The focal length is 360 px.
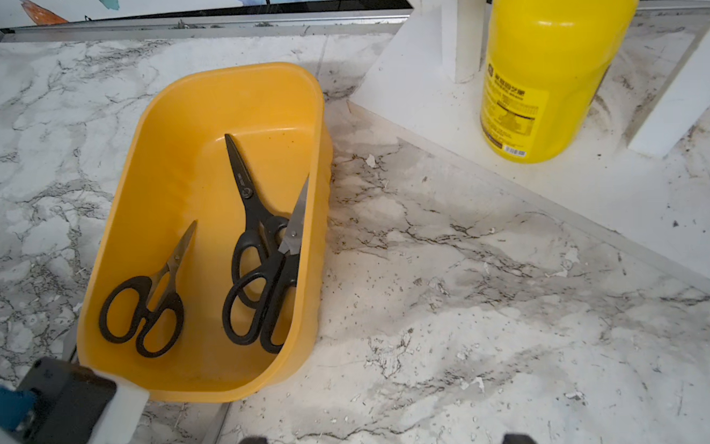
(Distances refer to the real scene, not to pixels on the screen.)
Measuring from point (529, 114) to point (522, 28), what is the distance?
0.167 feet

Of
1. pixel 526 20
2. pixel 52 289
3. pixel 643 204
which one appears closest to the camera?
pixel 526 20

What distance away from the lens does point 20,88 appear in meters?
0.49

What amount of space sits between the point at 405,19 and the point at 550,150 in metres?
0.22

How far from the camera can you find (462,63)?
307mm

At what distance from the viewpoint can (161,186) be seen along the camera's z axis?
324 mm

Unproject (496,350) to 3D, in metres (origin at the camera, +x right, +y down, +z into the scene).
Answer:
(0.100, 0.085, 0.242)

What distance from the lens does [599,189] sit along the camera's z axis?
0.26 m

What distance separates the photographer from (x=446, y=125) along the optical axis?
1.013 feet

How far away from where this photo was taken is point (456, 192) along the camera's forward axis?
0.30m

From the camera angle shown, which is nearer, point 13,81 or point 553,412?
point 553,412

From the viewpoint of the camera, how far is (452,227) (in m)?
0.29

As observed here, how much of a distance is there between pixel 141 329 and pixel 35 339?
5.58 inches

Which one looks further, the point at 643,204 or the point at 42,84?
the point at 42,84

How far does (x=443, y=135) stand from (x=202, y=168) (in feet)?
0.76

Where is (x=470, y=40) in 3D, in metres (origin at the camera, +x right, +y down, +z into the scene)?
(0.093, -0.133, 0.294)

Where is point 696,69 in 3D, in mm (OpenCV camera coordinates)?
(191, -79, 199)

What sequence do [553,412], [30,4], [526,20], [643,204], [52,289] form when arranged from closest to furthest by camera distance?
[526,20], [553,412], [643,204], [52,289], [30,4]

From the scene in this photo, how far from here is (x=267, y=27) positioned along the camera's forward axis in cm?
45.4

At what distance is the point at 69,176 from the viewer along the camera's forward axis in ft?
1.35

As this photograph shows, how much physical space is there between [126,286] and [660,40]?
0.47m

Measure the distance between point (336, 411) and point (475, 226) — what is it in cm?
16.8

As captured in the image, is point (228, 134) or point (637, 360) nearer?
point (637, 360)
